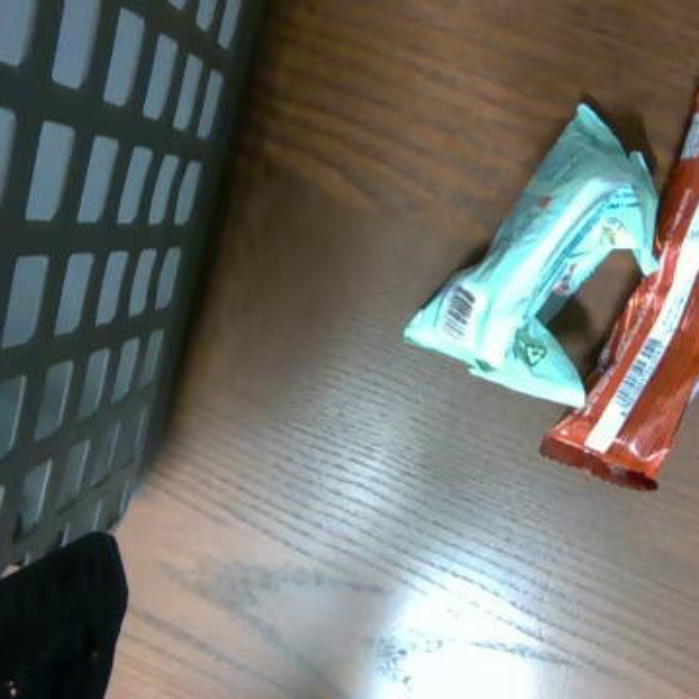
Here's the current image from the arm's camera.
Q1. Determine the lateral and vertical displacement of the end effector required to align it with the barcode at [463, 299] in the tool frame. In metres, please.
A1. Right by 0.018 metres; down by 0.024 metres

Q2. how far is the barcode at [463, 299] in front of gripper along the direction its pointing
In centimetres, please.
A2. 17.2 centimetres

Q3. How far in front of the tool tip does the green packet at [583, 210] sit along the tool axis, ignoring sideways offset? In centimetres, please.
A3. 16.7 centimetres

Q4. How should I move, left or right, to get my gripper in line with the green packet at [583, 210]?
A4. Right

